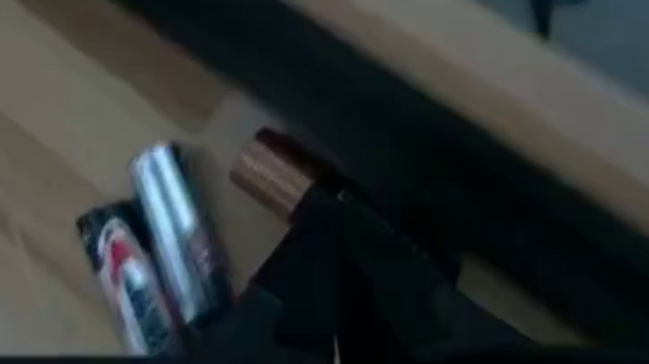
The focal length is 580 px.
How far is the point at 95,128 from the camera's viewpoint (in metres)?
0.127

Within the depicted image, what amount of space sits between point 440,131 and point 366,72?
1.6 centimetres

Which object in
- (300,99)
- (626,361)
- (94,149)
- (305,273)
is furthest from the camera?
(94,149)

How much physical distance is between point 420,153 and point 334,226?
0.061ft

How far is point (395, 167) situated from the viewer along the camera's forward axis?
0.099 meters

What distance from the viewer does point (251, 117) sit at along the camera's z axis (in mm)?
120

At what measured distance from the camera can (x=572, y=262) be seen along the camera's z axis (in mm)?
95

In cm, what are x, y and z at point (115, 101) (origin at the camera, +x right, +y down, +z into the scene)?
(-4.7, -1.8, 12.6)

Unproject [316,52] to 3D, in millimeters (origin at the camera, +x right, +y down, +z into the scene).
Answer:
(-2, -22, 100)

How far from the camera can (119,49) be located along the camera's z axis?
0.126 metres

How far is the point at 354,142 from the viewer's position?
100mm

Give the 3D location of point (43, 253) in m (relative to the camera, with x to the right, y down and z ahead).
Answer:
(-0.064, 0.017, 0.129)

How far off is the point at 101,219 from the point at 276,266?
54 millimetres

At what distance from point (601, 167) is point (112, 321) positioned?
10.1 centimetres

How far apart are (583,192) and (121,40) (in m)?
0.097

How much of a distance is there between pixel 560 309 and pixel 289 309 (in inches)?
2.01

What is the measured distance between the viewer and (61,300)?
0.423ft

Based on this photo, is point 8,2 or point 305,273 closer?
point 305,273

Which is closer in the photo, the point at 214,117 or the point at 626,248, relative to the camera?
the point at 626,248

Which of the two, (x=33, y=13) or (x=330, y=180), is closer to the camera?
(x=330, y=180)

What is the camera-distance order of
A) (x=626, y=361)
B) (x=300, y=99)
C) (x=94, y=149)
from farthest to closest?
(x=94, y=149) → (x=300, y=99) → (x=626, y=361)

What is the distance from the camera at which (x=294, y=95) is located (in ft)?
0.334

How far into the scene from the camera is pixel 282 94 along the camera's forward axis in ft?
0.336
